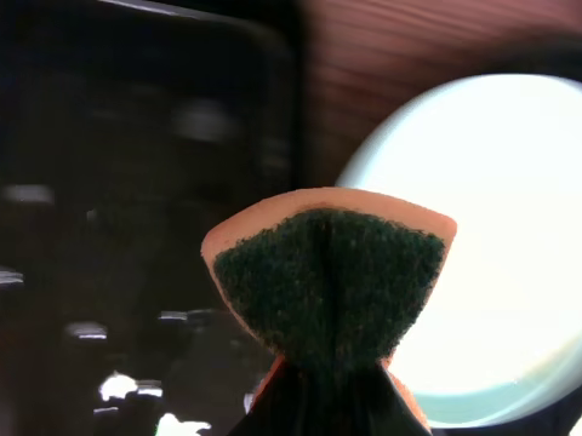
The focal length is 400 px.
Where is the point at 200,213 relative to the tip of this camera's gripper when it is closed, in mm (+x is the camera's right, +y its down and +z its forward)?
(-53, -36, 105)

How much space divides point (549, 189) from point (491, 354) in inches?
4.50

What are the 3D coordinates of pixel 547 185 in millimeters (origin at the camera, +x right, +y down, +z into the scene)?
(167, -21, 241)

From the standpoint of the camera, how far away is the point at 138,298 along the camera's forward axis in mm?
196

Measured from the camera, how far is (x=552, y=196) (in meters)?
0.242

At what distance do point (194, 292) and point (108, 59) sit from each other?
11.6 cm

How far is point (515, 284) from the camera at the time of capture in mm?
242

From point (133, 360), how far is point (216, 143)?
0.113 metres

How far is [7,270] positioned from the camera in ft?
0.603

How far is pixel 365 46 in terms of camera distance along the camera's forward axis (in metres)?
0.217

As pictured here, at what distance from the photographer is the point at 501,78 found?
0.738ft

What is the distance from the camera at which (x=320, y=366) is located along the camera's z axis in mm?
74

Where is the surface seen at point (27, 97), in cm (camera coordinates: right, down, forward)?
(-11.4, -5.3, 18.2)

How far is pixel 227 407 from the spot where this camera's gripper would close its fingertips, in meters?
0.137

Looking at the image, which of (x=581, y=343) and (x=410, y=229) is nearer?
(x=410, y=229)

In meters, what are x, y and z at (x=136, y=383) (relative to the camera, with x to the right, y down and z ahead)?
(-0.074, 0.080, 0.197)

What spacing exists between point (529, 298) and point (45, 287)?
0.274 metres

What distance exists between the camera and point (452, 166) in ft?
0.733

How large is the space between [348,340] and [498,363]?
0.732 ft

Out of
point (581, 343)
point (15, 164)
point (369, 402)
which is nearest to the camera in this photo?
point (369, 402)

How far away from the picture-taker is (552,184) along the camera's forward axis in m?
0.242

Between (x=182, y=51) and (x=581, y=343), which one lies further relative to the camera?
(x=581, y=343)

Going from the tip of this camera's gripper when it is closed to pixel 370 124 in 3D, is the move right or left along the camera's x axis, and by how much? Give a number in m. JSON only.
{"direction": "right", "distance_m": 0.037}

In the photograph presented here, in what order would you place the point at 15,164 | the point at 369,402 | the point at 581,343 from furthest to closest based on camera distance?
the point at 581,343 → the point at 15,164 → the point at 369,402

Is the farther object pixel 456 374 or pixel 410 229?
pixel 456 374

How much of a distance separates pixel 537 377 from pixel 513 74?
20.1 cm

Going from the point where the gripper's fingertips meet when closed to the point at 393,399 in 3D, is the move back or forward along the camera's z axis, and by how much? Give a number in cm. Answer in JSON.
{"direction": "back", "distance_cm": 3.2}
